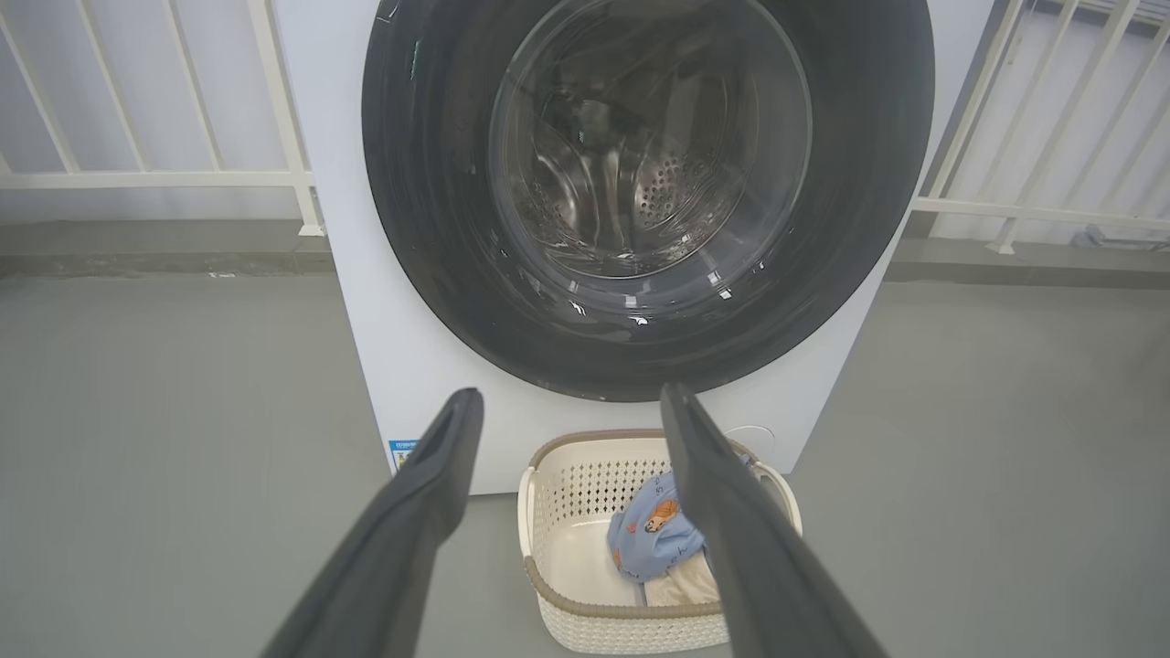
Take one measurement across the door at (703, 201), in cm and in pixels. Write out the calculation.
Physical span ≈ 45.5 cm
Endpoints: (375, 201), (906, 201)
Span in the image = 906 − 375 = 531 px
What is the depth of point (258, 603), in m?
0.492
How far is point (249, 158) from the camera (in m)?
1.035
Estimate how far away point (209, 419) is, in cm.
71.3
